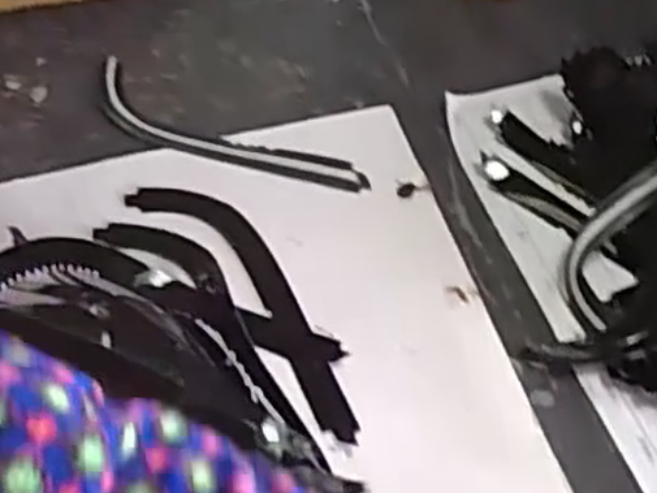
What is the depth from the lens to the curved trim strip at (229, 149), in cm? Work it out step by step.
Edge pixels: (102, 70), (368, 190)
Actual span across the view: about 18.2 cm
Apparent span = sqrt((368 - 102)^2 + (190 - 70)^2) = 292 px
Focal length: about 970 px
Distance from the camera = focal length * actual span / apparent span = 970 * 18.2 / 292 = 60.5 cm
